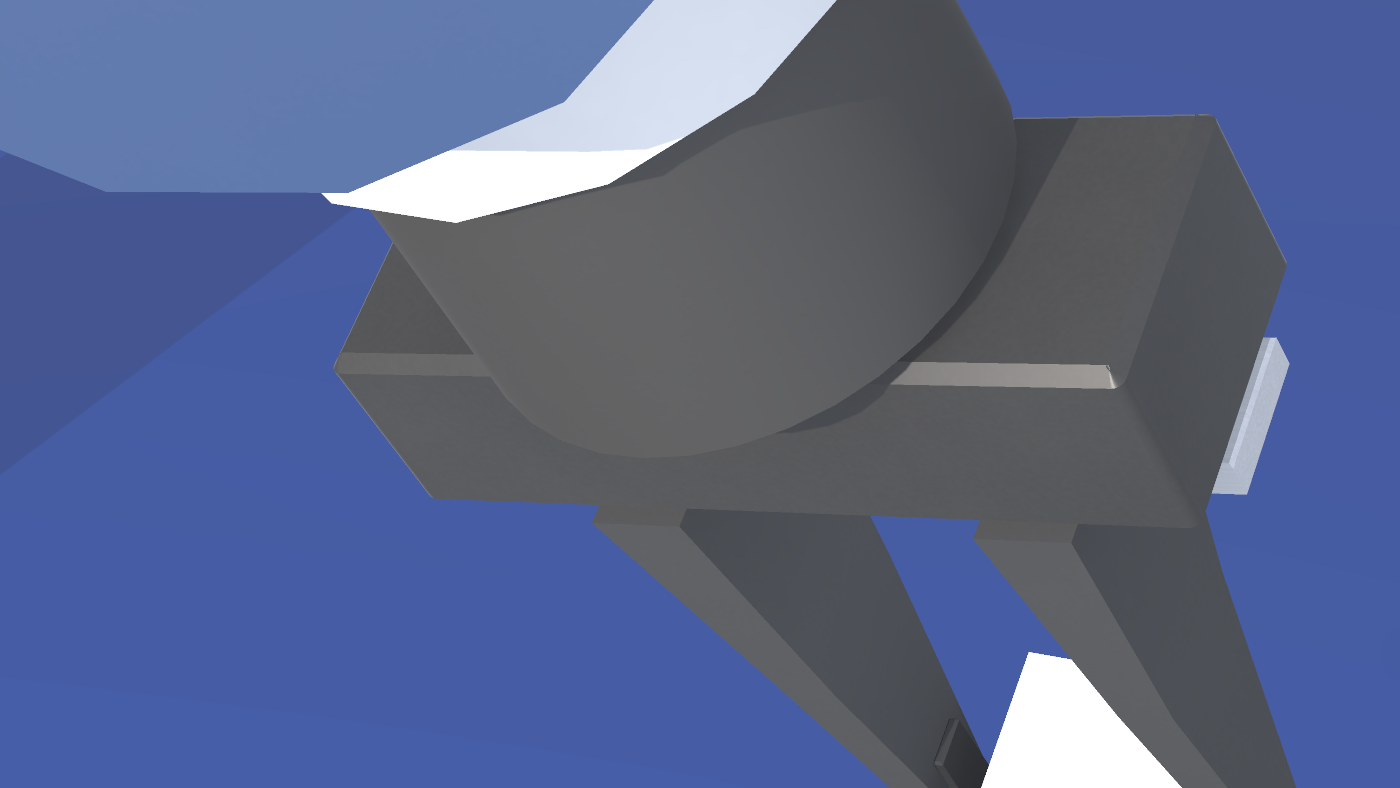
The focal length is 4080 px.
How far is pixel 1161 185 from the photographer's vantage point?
0.459 m

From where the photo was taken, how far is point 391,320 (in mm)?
500

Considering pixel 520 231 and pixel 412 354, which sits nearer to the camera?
pixel 520 231

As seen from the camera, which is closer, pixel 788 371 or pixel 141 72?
pixel 141 72

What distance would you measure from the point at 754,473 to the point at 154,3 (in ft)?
0.446

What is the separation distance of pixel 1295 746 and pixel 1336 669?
0.107 ft

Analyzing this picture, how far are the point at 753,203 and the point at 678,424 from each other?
33 millimetres

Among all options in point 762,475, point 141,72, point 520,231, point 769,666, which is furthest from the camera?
point 769,666

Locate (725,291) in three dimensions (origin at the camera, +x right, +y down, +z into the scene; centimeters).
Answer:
(0.3, -1.1, 44.0)

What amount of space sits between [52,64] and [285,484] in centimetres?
70.9

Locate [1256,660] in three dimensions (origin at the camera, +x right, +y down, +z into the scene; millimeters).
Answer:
(139, 66, 1015)

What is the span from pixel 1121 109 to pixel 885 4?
806 mm

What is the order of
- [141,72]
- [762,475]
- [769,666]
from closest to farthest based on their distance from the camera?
[141,72], [762,475], [769,666]

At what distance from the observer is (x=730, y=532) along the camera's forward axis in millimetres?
519

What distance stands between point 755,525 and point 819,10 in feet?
0.386

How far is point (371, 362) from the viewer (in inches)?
19.61

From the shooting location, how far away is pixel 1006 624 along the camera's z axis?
1.028 meters

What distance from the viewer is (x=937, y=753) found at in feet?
1.860

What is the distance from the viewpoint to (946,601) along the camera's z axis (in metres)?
1.036

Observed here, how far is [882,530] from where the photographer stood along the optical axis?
1.061 m

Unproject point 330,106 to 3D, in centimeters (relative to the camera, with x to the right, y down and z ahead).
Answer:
(-3.4, -2.7, 37.7)

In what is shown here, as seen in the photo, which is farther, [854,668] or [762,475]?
[854,668]

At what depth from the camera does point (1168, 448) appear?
455 mm
